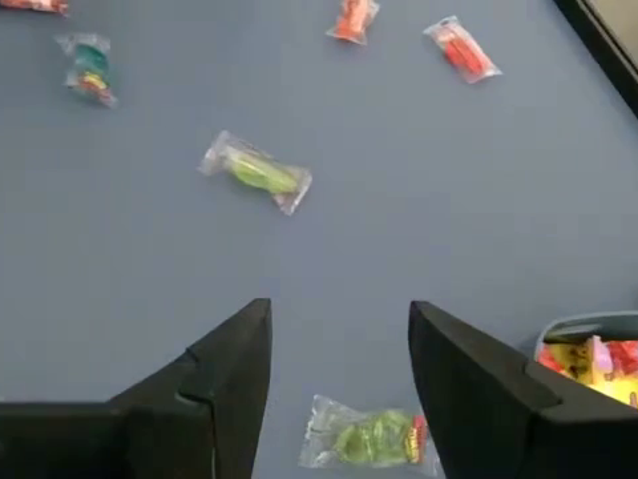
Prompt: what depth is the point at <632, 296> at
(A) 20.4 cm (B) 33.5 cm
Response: (B) 33.5 cm

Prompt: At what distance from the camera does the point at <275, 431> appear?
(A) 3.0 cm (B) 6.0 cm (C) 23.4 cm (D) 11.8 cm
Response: (C) 23.4 cm

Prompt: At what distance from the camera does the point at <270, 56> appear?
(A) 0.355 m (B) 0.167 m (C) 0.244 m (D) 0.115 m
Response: (A) 0.355 m

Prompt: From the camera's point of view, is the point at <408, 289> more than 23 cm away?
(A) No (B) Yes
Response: (B) Yes

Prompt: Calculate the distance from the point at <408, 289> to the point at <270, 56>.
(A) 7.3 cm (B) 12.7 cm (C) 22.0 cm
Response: (C) 22.0 cm

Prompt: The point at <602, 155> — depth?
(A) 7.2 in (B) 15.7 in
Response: (B) 15.7 in

